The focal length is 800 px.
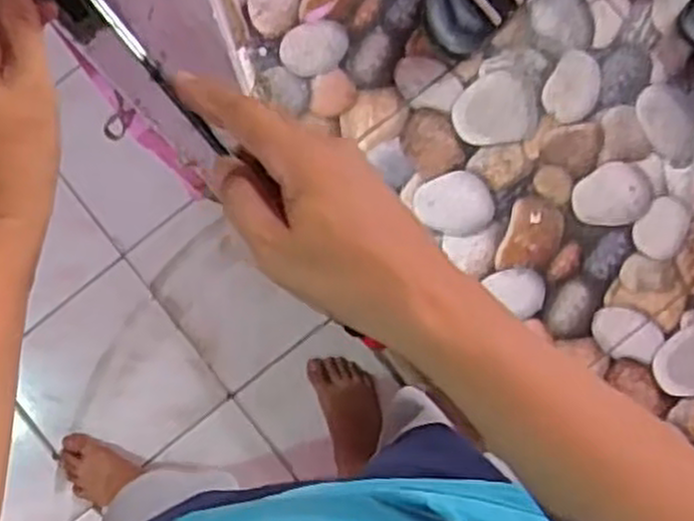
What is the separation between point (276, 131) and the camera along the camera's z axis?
1.218 feet

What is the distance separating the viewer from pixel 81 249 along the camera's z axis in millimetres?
1315

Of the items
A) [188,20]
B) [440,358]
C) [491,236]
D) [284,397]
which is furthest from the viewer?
[284,397]

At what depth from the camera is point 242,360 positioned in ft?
4.284

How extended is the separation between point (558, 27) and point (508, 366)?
775 mm

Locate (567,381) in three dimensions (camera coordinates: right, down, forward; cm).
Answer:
(9.8, 5.5, 36.4)

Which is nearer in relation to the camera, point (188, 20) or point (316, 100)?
point (188, 20)

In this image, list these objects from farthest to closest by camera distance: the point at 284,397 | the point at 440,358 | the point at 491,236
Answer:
the point at 284,397 → the point at 491,236 → the point at 440,358

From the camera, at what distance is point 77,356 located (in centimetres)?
132.8

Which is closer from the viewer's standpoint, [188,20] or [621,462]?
[621,462]

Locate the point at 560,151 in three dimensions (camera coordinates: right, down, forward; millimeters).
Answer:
(260, -132, 1018)

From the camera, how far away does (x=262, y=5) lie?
1019 millimetres

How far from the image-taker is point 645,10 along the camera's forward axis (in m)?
1.032

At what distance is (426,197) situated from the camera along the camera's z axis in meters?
1.017

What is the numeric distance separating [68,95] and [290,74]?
0.435 m

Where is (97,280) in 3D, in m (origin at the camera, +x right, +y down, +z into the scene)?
(-0.420, 0.035, 1.321)

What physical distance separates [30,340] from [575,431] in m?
1.151

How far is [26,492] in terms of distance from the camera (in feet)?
4.274

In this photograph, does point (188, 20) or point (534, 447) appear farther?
point (188, 20)

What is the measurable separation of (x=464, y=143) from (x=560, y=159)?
119 mm

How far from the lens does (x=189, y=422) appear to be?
51.91 inches

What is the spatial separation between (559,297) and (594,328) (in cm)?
5.9
